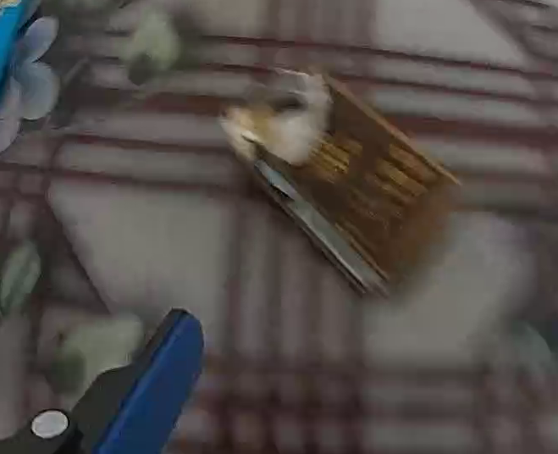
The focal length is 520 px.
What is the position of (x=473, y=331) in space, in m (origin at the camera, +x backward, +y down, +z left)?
(-0.181, 0.040, -0.071)

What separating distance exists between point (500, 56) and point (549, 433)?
0.174 m

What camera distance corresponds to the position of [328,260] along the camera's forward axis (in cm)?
19.2

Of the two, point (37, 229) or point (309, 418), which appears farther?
point (37, 229)

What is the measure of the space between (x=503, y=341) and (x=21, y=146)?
216 mm

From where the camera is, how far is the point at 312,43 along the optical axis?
0.750 ft

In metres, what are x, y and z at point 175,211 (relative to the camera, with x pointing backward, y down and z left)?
(-0.201, -0.006, 0.040)

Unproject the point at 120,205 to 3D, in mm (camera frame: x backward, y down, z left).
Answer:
(-202, -7, 64)

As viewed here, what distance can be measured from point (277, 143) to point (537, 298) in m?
0.116

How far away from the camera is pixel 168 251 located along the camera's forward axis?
0.195 meters

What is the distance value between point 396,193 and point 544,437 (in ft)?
0.356

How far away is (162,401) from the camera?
0.330ft

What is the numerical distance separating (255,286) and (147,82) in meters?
0.103

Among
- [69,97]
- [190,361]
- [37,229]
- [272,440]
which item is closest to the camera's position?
[190,361]

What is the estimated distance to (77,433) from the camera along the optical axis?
8.1 centimetres

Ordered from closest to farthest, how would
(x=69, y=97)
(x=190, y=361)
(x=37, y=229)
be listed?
(x=190, y=361), (x=37, y=229), (x=69, y=97)

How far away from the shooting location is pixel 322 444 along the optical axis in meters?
0.169

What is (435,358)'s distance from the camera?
17.8cm

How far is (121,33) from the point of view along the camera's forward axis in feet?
0.764

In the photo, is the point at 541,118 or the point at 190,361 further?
the point at 541,118

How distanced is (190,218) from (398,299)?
0.276ft

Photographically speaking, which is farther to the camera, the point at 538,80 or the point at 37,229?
the point at 538,80

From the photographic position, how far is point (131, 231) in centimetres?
19.8
